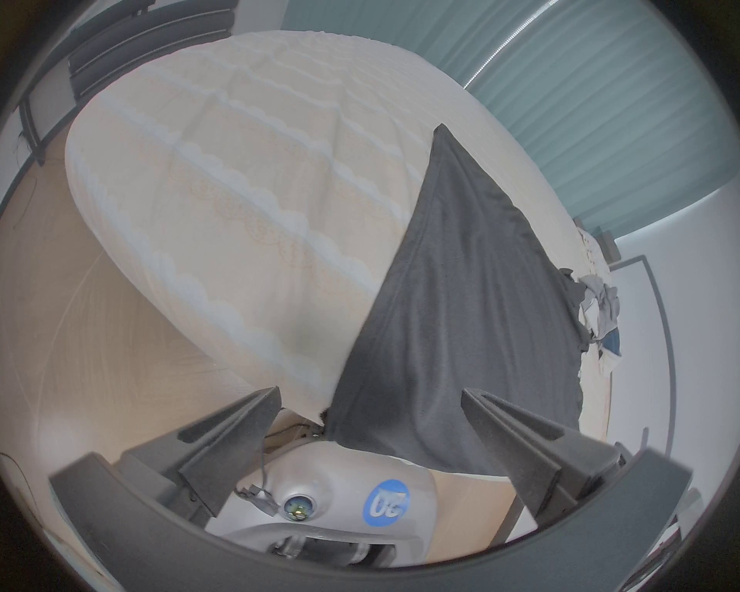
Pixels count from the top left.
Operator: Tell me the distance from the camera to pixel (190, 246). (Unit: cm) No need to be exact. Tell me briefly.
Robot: Around 10 centimeters.
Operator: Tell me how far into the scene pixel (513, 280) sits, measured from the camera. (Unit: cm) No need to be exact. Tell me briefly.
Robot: 24 centimeters or so.
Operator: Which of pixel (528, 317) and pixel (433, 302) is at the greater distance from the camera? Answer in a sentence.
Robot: Pixel (528, 317) is the more distant one.
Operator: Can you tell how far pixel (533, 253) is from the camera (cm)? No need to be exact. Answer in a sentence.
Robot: Its depth is about 30 centimeters.
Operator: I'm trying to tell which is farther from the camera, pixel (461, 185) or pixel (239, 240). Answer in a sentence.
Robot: Pixel (461, 185) is the more distant one.
